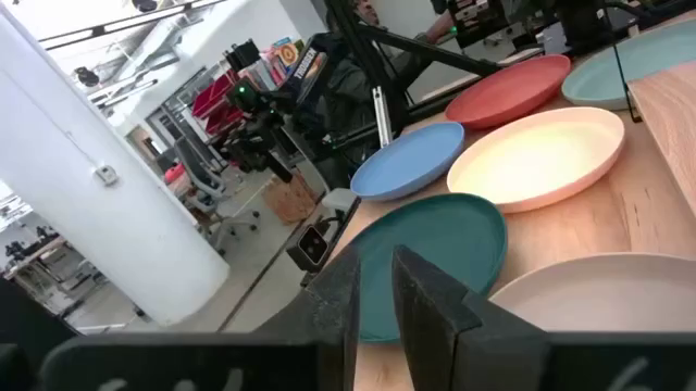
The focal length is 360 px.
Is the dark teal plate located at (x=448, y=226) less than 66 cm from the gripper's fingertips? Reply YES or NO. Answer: YES
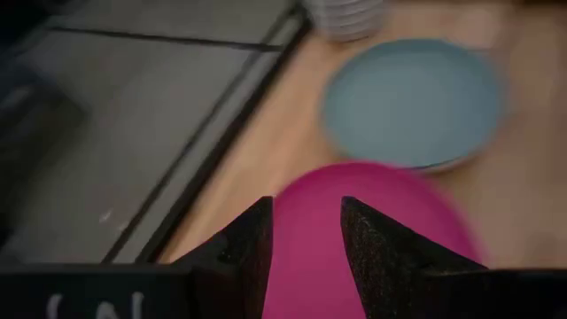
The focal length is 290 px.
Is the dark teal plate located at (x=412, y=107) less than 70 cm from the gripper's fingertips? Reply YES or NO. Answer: YES
